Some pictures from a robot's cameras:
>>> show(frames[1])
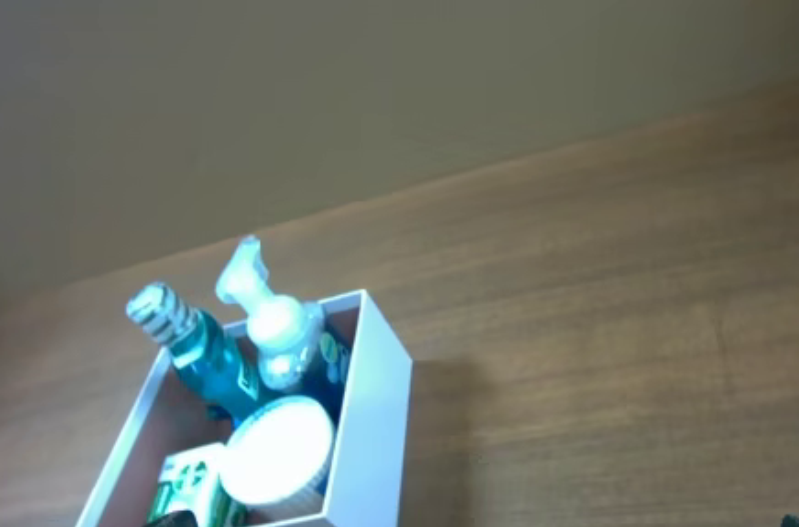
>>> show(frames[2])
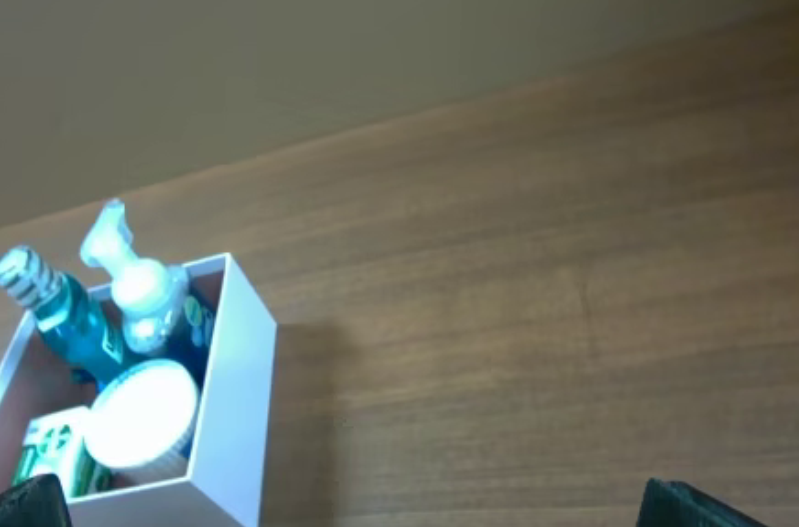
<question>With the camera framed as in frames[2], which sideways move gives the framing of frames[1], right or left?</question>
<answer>left</answer>
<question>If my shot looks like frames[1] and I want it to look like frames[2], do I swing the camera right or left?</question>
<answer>right</answer>
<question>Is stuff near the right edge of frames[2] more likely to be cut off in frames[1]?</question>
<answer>yes</answer>
